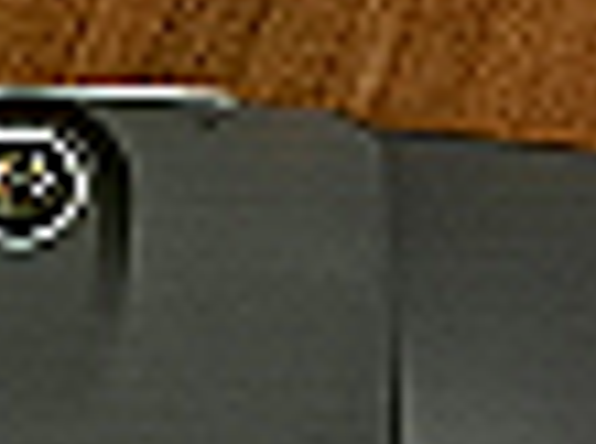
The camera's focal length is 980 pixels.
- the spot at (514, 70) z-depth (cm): 84.7
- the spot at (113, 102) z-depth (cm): 47.0
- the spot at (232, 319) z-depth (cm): 45.6
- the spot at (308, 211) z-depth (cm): 47.7
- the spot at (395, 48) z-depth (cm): 81.8
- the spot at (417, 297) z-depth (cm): 50.9
